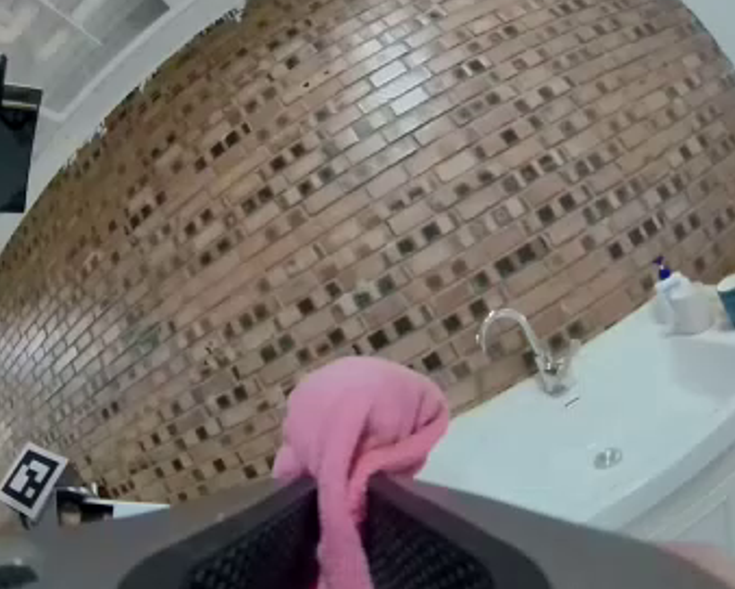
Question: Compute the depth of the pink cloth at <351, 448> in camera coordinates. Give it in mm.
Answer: It's about 99 mm away.

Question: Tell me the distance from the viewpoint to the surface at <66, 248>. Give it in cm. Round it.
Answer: Somewhere near 108 cm.

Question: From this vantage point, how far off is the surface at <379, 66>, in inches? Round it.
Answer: That's 36 in.

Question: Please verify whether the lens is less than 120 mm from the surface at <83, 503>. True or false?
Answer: False

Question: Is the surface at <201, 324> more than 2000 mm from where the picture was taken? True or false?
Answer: False

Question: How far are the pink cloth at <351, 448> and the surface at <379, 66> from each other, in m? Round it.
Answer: About 1.11 m apart.

